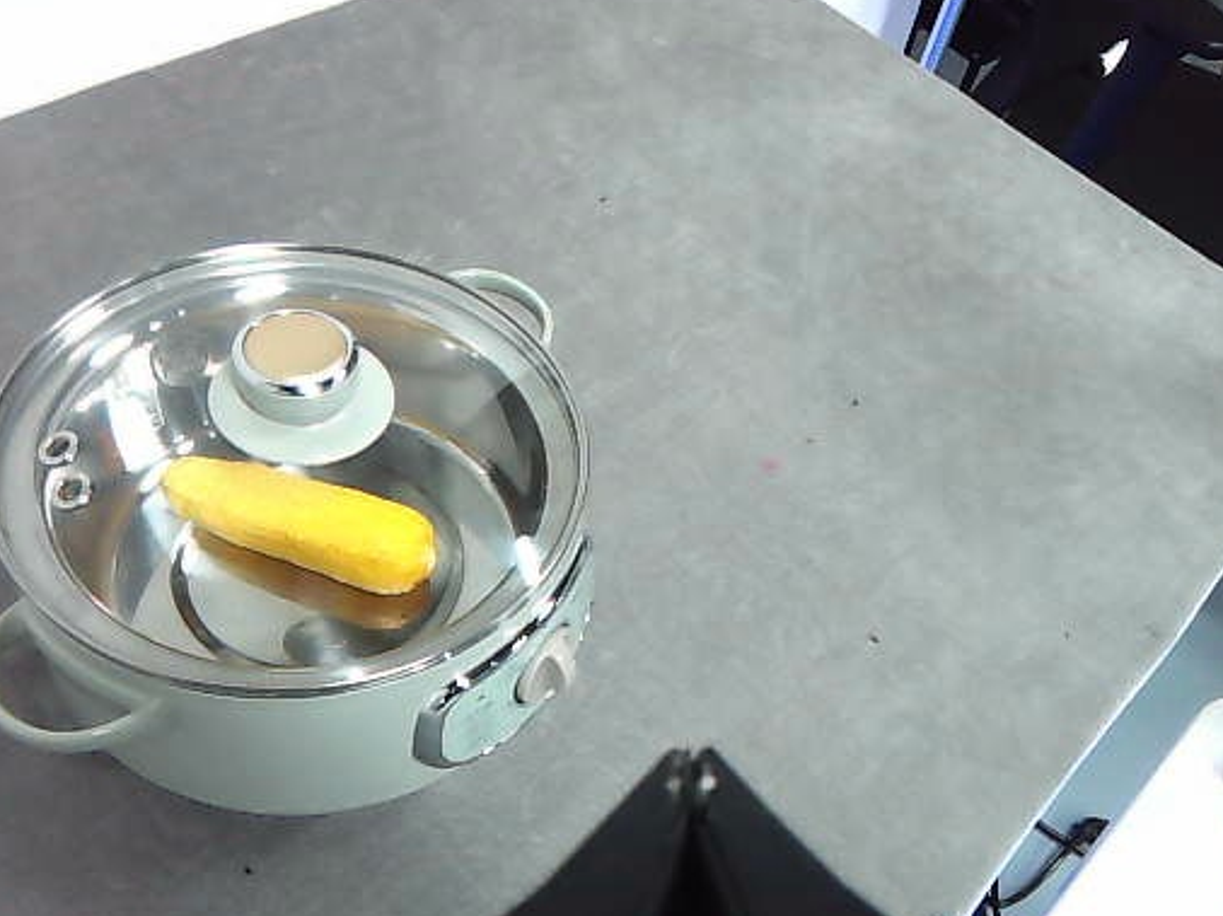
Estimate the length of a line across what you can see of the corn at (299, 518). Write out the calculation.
Real size ≈ 12.4 cm
Endpoints: (164, 474), (433, 563)
Size in pixels = √((433 − 164)² + (563 − 474)²) = 283 px
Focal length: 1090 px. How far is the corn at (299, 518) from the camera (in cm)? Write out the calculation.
Distance from the camera = focal length × real size / size in pixels = 1090 × 12.4 / 283 = 47.8 cm
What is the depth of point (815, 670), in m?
0.62
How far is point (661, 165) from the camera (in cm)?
84.5
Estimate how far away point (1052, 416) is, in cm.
76.6
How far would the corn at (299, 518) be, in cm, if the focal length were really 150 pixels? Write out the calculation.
Distance from the camera = focal length × real size / size in pixels = 150 × 12.4 / 283 = 6.6 cm
